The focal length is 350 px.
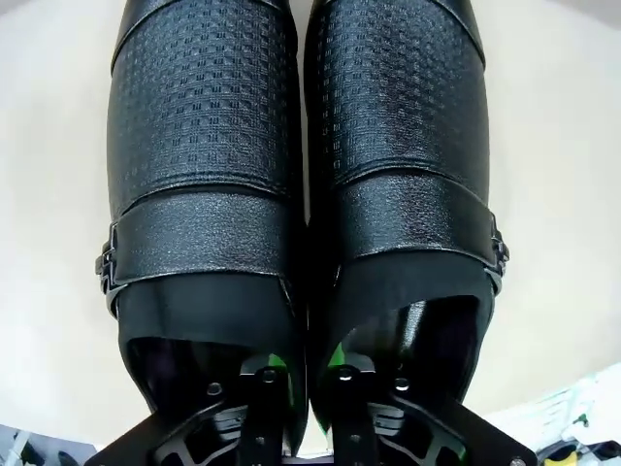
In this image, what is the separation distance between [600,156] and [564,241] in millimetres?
70

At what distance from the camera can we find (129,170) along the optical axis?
0.349ft

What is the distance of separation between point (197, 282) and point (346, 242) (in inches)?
1.80

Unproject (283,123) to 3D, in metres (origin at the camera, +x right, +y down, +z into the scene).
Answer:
(-0.009, -0.038, 0.114)

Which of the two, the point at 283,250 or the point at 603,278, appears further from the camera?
the point at 603,278

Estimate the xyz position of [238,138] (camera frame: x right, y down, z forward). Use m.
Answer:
(-0.022, -0.031, 0.104)

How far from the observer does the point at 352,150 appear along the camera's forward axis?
0.362 feet

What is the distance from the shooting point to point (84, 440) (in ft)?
0.748

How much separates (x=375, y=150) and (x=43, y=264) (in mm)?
200

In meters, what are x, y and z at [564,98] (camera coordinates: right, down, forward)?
(0.163, -0.090, 0.172)

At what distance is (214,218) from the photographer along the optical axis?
9.7 cm

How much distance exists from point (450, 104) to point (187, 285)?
0.104 meters

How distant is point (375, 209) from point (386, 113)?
0.032 metres

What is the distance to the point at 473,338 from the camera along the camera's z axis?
11.2 centimetres

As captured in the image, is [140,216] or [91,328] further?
[91,328]

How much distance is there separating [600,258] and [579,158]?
0.309ft

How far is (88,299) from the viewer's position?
0.603 ft

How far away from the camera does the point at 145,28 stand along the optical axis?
105 millimetres

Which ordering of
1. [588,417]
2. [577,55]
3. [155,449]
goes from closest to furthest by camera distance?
[155,449], [577,55], [588,417]

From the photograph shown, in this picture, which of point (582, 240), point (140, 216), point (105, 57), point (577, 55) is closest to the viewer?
point (140, 216)

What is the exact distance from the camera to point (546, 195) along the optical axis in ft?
0.635

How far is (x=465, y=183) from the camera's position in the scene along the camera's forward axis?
111mm
